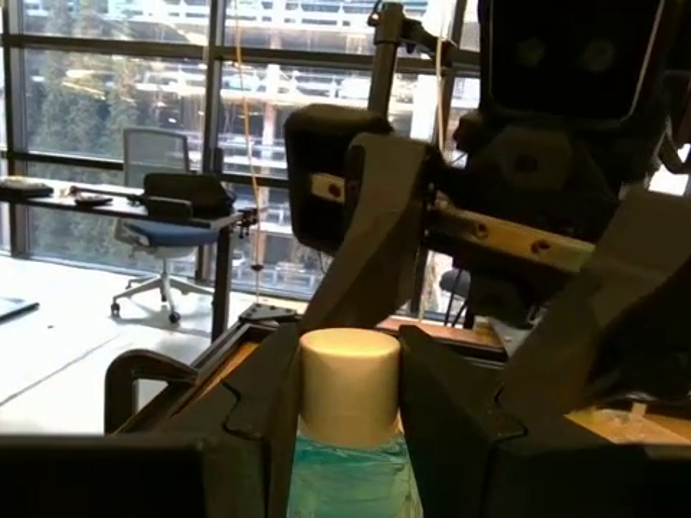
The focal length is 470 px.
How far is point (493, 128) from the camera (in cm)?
16.4
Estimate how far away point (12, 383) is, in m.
1.953
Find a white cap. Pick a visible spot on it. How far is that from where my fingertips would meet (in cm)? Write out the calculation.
Where the fingertips would meet: at (345, 345), depth ≈ 11.0 cm
White cap: at (350, 357), depth ≈ 9.6 cm
Forward = object depth - fingertip depth = 9.6 - 11.0 = -1.4 cm
Right of the fingertips ≈ 0.0 cm
Down from the fingertips ≈ 0.0 cm
Distance = sqrt(forward^2 + right^2 + down^2) = sqrt((-1.4)^2 + 0.0^2 + 0.0^2) = 1.4 cm
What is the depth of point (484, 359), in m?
0.537
